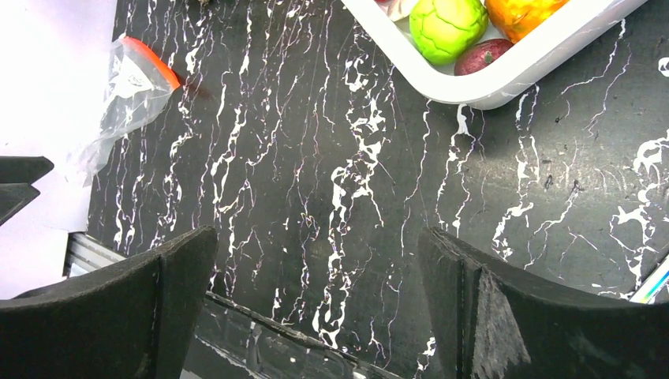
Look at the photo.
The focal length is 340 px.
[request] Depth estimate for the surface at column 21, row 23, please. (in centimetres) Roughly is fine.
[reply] Looks like 59 cm.
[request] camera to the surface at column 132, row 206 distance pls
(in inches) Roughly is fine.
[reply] The camera is 25 in from the surface at column 132, row 206.
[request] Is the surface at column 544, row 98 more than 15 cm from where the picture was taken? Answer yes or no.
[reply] yes
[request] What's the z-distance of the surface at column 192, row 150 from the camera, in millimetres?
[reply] Roughly 549 mm.
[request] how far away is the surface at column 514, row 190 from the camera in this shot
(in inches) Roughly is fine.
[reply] Around 13 in.
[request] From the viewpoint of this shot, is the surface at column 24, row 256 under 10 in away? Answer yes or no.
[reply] no
